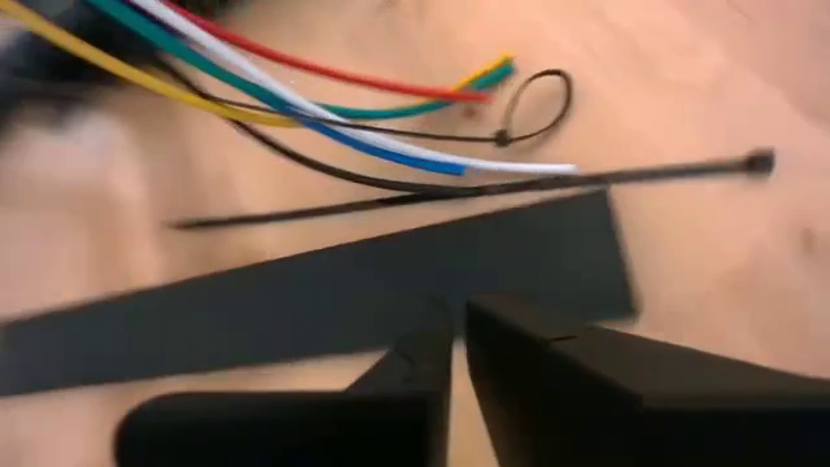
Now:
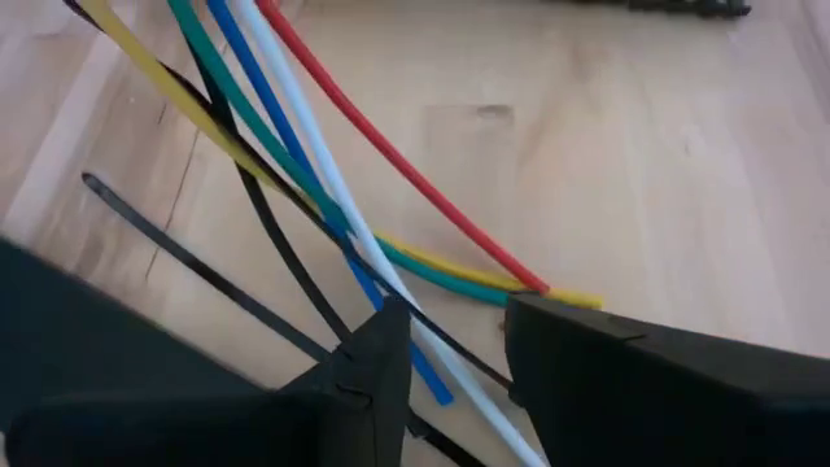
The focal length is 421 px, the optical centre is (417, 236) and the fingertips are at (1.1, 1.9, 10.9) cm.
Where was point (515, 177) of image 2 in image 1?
[423, 31]
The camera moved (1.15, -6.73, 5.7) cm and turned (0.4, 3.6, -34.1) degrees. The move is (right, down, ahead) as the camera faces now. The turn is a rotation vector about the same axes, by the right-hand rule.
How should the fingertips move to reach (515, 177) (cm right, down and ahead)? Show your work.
In image 1: (423, 31)
Lens distortion: small
Without the rotation = (423, 31) rotated by (-0.4, -3.6, 34.1) degrees = (510, 67)
Disparity in y = 67 - 177 = -110 px
Pixels from centre = 67 - 236 = -169 px
Depth = (focal length * move down - pixels from centre * move ahead) / disparity = (421 * (-6.73) - (-169) * 5.7) / (-110) = (-2833.33 - (-963.3)) / (-110) = -1870.03 / (-110) = 17.0 cm
Right of the camera = (x - centre x) * depth / focal length = (515 - 417) * 17.0 / 421 = 4.0 cm
Down from the camera = (y - centre y) * depth / focal length = (177 - 236) * 17.0 / 421 = -2.4 cm
Offset = (right, down, depth) - fingertips = (4.0, -2.4, 17.0) - (1.1, 1.9, 10.9) = (2.9, -4.3, 6.1) cm
Would closing now pinch that exact spot? no
